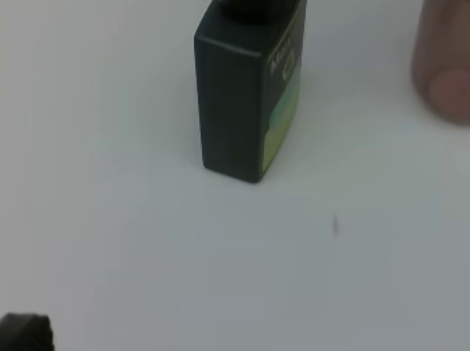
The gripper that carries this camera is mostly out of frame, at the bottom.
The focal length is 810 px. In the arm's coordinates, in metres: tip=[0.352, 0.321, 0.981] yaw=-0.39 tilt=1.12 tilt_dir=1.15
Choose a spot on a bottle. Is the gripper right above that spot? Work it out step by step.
Bottle: pixel (251, 71)
Where the gripper would land: below the picture
Gap right in the picture ≈ -0.004 m
Gap up in the picture ≈ 0.190 m
Picture right, in the arm's axes = (cos(yaw), sin(yaw)) = (cos(-0.39), sin(-0.39)) = (0.925, -0.380)
Picture up, in the arm's axes = (-sin(yaw), cos(yaw)) = (0.380, 0.925)
Move = gap right * picture right + gap up * picture up = -0.004 * (0.925, -0.380) + 0.190 * (0.380, 0.925) = (0.069, 0.177) m
Goal = tip + move = (0.352, 0.321) + (0.069, 0.177) = (0.421, 0.498) m
Length of the move = sqrt(0.069^2 + 0.177^2) = 0.190 m
Lined up (within 0.02 m)? 0.190 >= 0.02, so no
